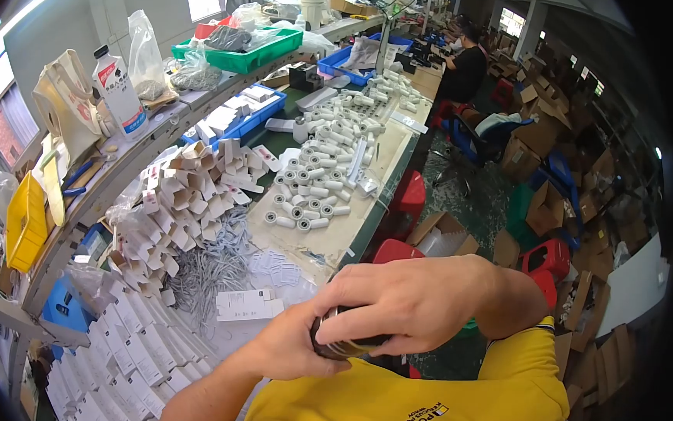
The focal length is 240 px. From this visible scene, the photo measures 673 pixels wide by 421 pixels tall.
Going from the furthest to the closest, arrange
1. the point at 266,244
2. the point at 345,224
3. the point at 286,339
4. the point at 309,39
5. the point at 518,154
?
the point at 518,154 → the point at 345,224 → the point at 266,244 → the point at 309,39 → the point at 286,339

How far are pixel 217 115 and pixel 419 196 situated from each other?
1.185 m

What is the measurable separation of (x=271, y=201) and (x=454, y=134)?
152.5 centimetres

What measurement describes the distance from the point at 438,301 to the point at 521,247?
2.294m

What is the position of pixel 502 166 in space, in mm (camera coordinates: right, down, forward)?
(1797, -443, 2051)

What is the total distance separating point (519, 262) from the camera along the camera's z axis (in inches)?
63.66

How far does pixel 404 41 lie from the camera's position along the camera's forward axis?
184.5cm

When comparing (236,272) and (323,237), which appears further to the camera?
(323,237)

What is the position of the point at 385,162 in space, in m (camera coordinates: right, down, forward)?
(0.223, -0.216, 1.051)

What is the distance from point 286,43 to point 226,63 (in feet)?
0.581

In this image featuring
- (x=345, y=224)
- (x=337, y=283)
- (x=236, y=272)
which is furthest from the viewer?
(x=345, y=224)

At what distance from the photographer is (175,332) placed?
453 mm

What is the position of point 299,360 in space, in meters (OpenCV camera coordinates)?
(-0.035, 0.156, 0.208)

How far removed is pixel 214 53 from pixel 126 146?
1.057 feet

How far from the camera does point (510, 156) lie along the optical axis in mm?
2026

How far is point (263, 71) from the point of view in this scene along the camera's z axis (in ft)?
1.811

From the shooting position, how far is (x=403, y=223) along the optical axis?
5.530 feet

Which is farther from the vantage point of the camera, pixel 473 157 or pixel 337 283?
pixel 473 157

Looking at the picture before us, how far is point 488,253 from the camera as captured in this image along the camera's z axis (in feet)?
5.339

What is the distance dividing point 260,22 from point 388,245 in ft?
3.480

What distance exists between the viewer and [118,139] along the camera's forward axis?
326mm

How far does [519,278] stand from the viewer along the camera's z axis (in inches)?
7.92

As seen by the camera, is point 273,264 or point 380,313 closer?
point 380,313
